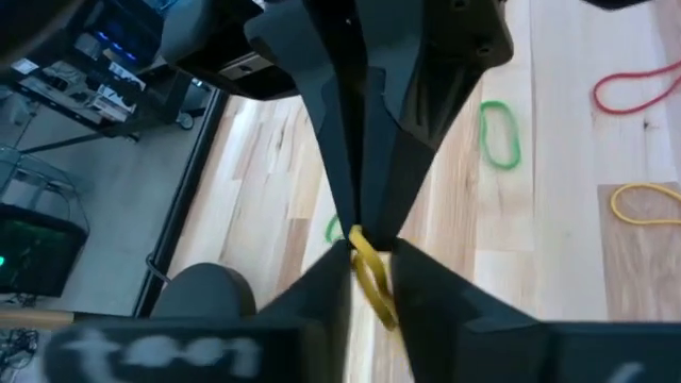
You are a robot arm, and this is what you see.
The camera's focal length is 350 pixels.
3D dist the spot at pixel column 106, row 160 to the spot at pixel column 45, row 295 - 103.8 centimetres.
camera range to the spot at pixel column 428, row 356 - 7.4 centimetres.
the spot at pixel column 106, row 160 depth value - 268.0 centimetres.
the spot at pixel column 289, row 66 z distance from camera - 11.1 centimetres.
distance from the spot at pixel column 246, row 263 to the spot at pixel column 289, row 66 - 33.9 centimetres.
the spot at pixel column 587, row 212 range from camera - 26.0 centimetres.
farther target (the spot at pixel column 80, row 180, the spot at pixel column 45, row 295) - The spot at pixel column 80, row 180.
